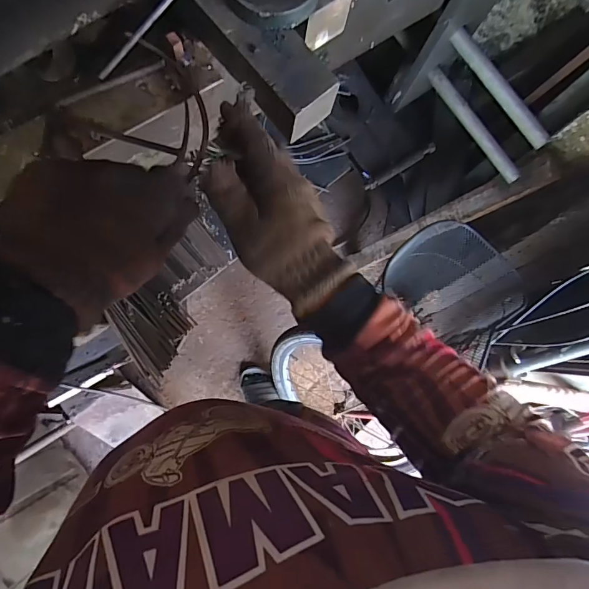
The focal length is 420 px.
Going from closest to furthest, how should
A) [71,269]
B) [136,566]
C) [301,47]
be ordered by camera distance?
[136,566] < [71,269] < [301,47]

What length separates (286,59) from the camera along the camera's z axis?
1.129 ft

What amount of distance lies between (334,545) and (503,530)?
85 millimetres

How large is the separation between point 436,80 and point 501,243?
1.437ft

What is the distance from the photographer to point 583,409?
93.9 centimetres

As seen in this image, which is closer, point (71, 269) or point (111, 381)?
point (71, 269)

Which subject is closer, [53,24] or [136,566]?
[136,566]

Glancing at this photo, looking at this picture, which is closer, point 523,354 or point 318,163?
point 523,354

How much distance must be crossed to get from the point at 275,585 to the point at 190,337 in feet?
3.71

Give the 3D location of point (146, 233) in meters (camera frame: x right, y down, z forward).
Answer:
(-0.099, -0.041, 0.282)

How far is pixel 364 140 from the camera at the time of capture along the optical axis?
995 mm

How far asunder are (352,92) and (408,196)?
1.203ft

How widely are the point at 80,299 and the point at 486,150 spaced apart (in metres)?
0.73

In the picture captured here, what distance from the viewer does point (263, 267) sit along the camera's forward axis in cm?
32.7

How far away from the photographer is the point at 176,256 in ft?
2.83

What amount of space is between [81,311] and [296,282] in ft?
0.50

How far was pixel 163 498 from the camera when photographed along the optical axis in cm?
27.0

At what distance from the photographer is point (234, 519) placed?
0.797 ft

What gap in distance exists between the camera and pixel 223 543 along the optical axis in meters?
0.23

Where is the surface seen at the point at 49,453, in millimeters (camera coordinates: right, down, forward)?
(-642, 418, 1106)

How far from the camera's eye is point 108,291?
0.888 ft

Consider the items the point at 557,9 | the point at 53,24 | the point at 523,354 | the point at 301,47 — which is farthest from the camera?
the point at 557,9

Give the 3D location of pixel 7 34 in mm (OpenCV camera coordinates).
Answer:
(-338, -306, 497)
